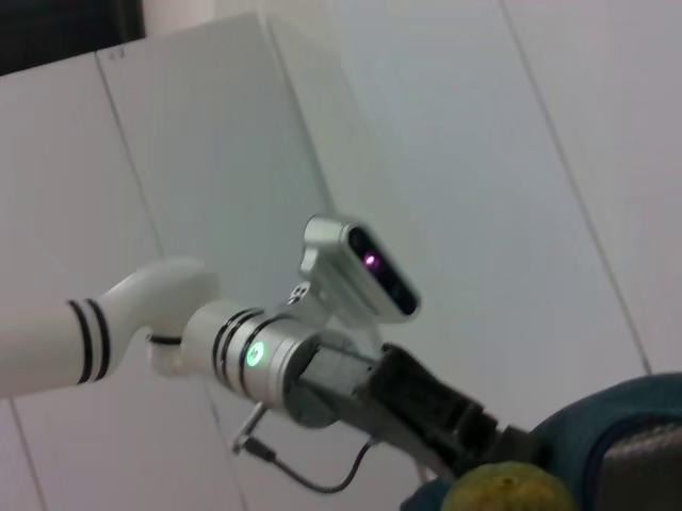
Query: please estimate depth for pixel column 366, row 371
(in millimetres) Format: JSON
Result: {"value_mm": 338}
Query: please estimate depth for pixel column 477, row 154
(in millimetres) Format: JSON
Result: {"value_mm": 761}
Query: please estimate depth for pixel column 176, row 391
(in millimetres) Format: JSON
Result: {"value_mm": 1288}
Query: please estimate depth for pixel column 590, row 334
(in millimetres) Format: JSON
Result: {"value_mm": 669}
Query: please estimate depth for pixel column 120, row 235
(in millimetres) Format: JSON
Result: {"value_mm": 1316}
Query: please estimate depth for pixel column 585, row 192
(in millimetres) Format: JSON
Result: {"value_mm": 611}
